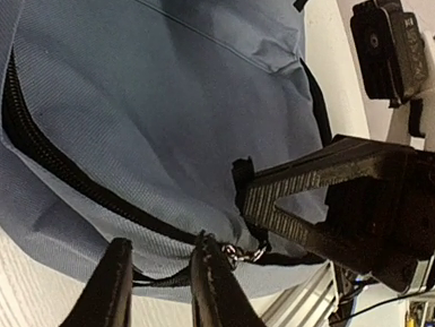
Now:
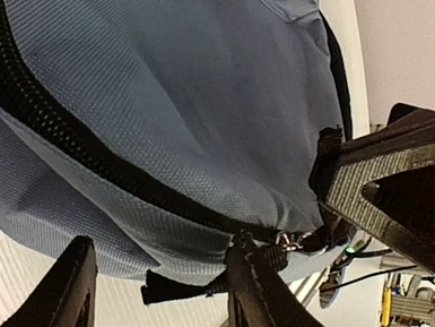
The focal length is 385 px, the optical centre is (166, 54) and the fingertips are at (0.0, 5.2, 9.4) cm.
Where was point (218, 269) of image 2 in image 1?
[176, 269]
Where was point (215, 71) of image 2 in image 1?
[194, 122]
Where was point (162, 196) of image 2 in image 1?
[134, 215]
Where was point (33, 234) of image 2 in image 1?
[46, 252]
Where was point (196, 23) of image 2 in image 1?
[176, 82]
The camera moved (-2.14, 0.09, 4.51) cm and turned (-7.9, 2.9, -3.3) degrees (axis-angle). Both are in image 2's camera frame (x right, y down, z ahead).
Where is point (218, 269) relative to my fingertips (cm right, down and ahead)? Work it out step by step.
Same point in image 1: (176, 269)
Lens distortion: too large to triangulate
Estimated depth ≈ 10.0 cm
Right of the camera ≈ 1.5 cm
Down from the camera ≈ 6.3 cm
From the fingertips = (right, down, depth) - fingertips = (1.5, 6.3, 10.0) - (0.0, 5.2, 9.4) = (1.5, 1.1, 0.6) cm
Between the fingers? maybe
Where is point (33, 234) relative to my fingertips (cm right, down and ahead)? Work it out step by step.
Same point in image 1: (46, 252)
Lens distortion: too large to triangulate
Estimated depth ≈ 13.3 cm
Right of the camera ≈ -5.2 cm
Down from the camera ≈ 7.0 cm
From the fingertips = (right, down, depth) - fingertips = (-5.2, 7.0, 13.3) - (0.0, 5.2, 9.4) = (-5.2, 1.8, 3.9) cm
Between the fingers? no
